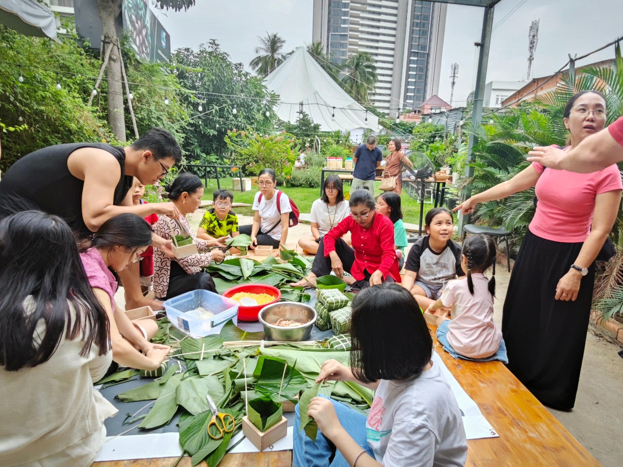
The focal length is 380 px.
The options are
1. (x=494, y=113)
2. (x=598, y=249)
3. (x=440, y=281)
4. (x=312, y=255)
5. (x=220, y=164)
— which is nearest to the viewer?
(x=598, y=249)

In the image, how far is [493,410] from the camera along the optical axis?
178 cm

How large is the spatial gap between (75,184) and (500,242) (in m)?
5.97

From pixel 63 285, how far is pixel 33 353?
216mm

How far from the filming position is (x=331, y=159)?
1029 cm

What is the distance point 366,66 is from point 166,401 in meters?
37.4

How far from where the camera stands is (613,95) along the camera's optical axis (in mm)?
3714

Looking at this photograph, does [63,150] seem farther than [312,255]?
No

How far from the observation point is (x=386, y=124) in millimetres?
21115

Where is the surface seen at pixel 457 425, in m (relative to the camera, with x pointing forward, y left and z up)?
(1.16, -0.45, -0.59)

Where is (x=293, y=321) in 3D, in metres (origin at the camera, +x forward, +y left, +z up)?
(2.42, 0.11, -0.56)

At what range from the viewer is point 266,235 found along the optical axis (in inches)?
178

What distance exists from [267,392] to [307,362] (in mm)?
286

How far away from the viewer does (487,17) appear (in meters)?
5.12

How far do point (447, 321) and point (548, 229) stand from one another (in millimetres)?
825

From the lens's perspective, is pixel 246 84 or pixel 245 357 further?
pixel 246 84

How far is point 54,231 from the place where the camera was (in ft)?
4.01

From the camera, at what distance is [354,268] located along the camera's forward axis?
3.46 meters

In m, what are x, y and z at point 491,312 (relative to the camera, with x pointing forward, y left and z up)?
(2.17, -1.04, -0.46)

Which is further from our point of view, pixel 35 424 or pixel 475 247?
pixel 475 247

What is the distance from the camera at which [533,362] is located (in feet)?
7.37

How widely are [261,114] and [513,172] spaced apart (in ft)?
35.6

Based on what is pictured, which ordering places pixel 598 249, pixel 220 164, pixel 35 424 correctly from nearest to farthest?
pixel 35 424 → pixel 598 249 → pixel 220 164
